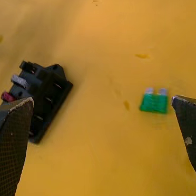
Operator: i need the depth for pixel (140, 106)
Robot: 6.0 inches
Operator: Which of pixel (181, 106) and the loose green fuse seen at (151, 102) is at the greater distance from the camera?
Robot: the loose green fuse seen at (151, 102)
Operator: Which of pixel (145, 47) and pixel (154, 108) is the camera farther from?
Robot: pixel (145, 47)
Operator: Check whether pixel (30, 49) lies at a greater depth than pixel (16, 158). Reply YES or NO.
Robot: YES
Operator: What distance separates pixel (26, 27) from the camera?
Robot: 10.3 inches
